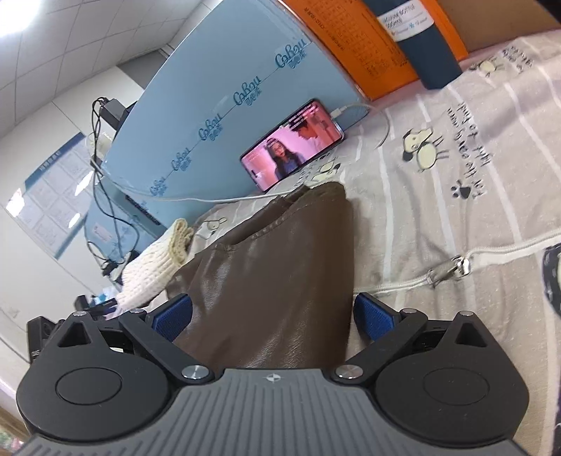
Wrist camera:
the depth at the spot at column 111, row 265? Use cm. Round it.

About 97 cm.

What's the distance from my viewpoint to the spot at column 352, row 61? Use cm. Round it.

It's roughly 33 cm from the lens.

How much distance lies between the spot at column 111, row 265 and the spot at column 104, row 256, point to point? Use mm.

About 129 mm.

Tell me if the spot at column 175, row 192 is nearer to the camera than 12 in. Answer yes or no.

No.

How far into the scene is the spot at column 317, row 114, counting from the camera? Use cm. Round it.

Roughly 34 cm.

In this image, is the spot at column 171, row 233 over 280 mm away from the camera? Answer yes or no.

Yes.

